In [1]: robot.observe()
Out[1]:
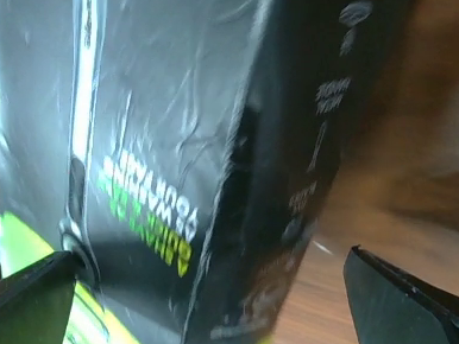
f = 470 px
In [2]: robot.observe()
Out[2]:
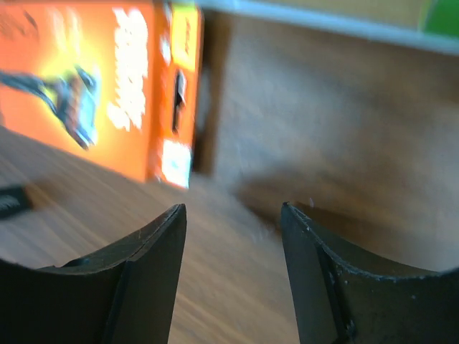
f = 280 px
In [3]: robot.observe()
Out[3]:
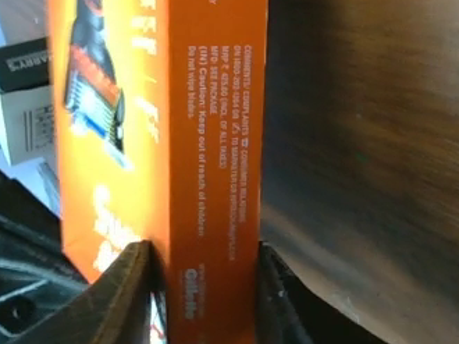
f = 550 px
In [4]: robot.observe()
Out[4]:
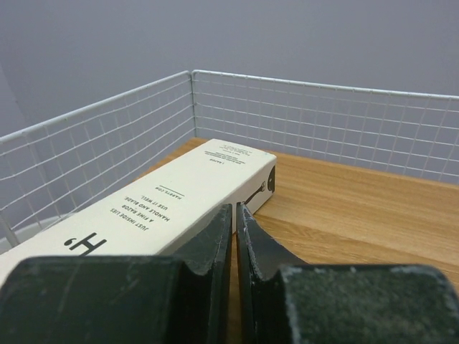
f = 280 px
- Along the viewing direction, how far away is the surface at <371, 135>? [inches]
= 9.2
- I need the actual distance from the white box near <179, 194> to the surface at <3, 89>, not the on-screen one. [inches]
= 21.5
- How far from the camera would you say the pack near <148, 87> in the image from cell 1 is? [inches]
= 4.0
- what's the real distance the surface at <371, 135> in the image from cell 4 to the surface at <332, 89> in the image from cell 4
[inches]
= 2.0
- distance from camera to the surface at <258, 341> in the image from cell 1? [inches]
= 5.8
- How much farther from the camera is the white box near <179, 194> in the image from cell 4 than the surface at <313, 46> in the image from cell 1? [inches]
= 2.2
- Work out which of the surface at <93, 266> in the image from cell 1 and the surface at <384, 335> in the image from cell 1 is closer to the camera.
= surface at <384, 335> in the image from cell 1
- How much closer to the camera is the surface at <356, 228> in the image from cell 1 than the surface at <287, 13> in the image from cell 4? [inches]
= 4.3
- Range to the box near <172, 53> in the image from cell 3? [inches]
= 4.4
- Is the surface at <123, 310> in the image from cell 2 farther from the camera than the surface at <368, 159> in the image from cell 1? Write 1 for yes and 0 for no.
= 0
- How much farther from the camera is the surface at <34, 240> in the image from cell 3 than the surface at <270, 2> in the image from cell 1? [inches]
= 5.5
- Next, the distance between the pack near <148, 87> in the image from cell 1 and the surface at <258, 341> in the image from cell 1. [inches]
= 3.6
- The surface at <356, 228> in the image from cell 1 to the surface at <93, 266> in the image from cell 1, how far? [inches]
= 3.9
